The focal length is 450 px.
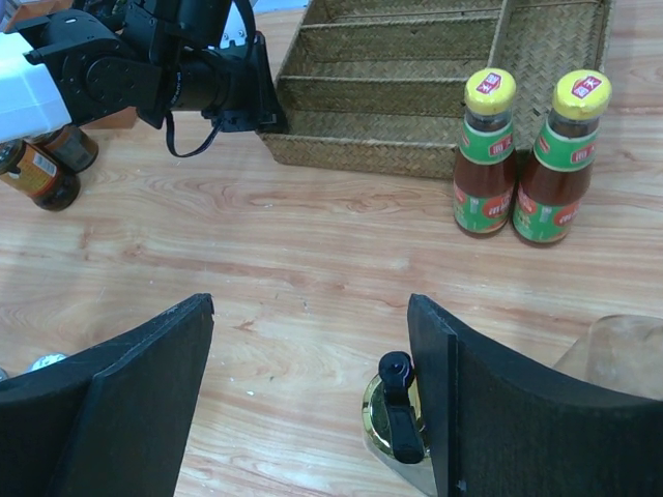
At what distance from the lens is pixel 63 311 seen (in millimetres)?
551

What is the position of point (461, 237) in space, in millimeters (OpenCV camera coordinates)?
(134, -11, 462)

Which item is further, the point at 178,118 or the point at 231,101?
the point at 178,118

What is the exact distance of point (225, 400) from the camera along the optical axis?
0.451 metres

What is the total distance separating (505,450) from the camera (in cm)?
6.8

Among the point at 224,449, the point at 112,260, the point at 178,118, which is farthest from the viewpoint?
the point at 178,118

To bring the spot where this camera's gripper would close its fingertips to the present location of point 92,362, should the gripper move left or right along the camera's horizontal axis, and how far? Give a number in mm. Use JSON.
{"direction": "left", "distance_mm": 39}

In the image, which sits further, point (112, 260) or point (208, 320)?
point (112, 260)

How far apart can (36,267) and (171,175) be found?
0.725ft

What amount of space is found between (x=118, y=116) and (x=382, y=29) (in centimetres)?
40.5

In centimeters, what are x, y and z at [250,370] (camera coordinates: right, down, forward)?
(-8.4, 12.5, 45.8)

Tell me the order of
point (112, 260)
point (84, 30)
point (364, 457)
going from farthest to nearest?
point (112, 260)
point (364, 457)
point (84, 30)

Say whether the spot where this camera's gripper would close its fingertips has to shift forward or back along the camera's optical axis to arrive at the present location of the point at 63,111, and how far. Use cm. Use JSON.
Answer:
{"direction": "forward", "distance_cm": 17.0}

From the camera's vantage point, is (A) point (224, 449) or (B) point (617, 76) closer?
(A) point (224, 449)

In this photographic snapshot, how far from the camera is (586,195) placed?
1.469 feet

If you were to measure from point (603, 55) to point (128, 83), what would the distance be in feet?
1.377

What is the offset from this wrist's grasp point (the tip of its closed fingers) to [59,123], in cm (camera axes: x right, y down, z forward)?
(-19.3, -11.1, 17.4)

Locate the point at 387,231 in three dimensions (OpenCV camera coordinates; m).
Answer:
(0.061, -0.019, 0.486)

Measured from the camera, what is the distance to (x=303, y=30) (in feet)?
1.796

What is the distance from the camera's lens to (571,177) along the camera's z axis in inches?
13.56

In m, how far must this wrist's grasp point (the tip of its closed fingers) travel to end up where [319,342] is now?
0.312

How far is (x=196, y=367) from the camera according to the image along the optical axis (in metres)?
0.129

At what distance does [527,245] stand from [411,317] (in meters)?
0.345

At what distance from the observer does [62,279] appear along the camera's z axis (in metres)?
0.575

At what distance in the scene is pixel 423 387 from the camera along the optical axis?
12.5 centimetres

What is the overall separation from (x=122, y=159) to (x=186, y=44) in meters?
0.336

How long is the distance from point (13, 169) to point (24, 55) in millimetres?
322
